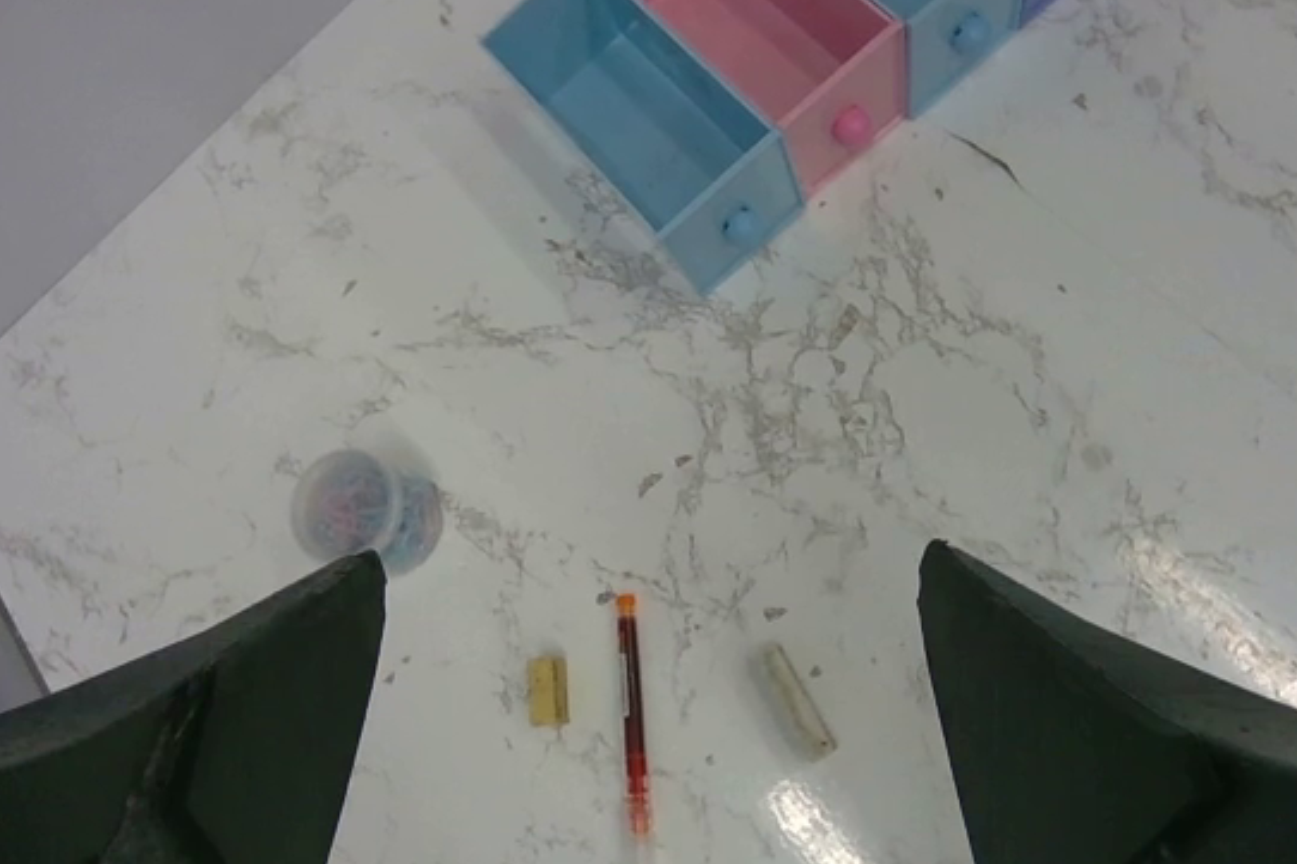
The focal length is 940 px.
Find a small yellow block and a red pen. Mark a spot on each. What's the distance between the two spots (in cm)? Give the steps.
Small yellow block: at (544, 671), depth: about 45.4 cm
Red pen: at (640, 814), depth: about 43.9 cm
Difference across the image: about 7.9 cm
Depth difference = 45.4 - 43.9 = 1.5 cm
Total distance = sqrt(difference across the image^2 + depth difference^2) = sqrt(7.9^2 + 1.5^2) = 8.0 cm
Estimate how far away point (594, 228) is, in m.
0.529
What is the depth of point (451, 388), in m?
0.527
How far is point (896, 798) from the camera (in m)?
0.417
